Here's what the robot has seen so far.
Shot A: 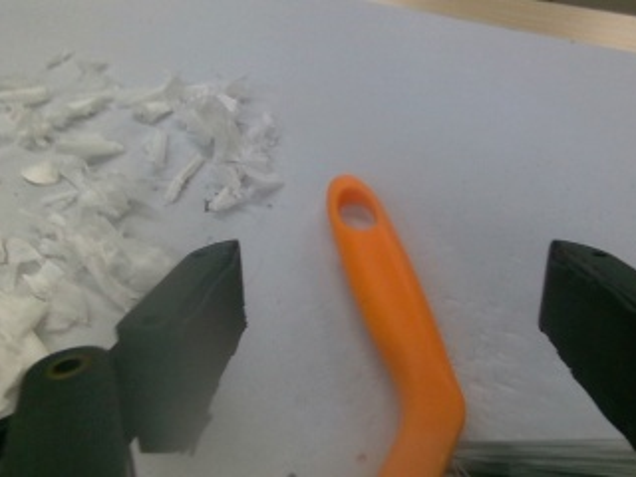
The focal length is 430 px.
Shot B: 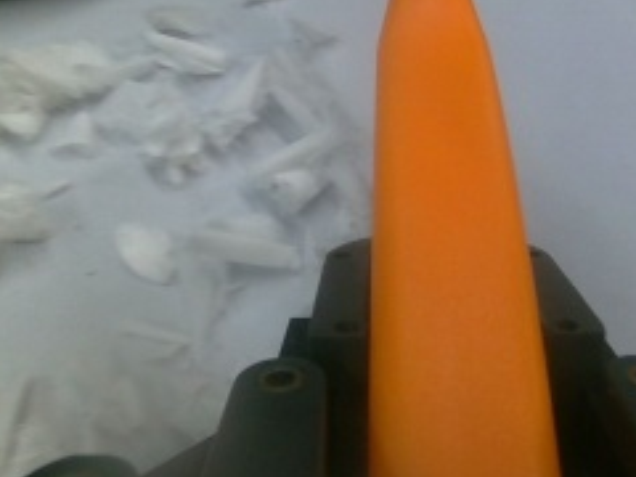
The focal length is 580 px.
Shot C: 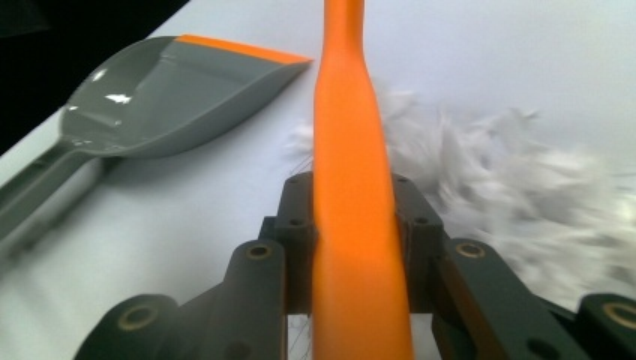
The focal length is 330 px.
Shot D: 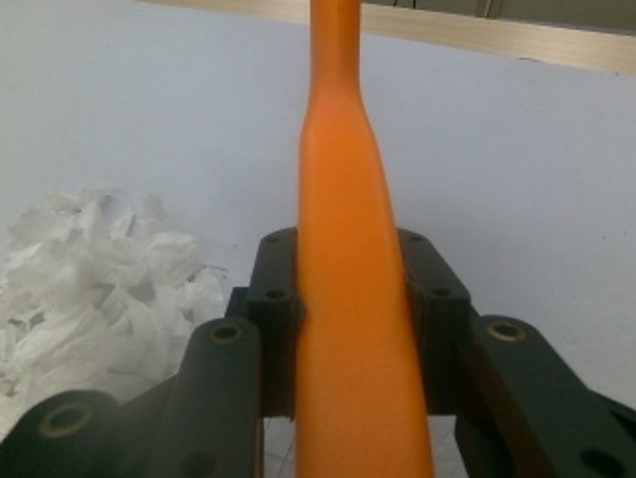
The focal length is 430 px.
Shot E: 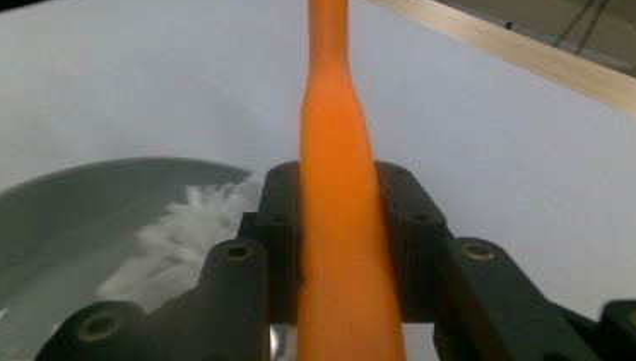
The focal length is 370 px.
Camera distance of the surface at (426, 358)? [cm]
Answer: About 13.8 centimeters.
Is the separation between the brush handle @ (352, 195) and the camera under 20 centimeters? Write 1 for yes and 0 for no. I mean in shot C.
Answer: 1
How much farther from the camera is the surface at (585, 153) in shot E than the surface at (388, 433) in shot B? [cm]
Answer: 16.0 centimeters.
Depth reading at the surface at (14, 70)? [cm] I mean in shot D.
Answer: About 29.2 centimeters.
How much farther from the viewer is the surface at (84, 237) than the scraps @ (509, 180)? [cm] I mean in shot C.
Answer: About 7.3 centimeters.
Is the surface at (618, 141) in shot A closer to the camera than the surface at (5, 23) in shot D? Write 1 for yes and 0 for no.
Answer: 1
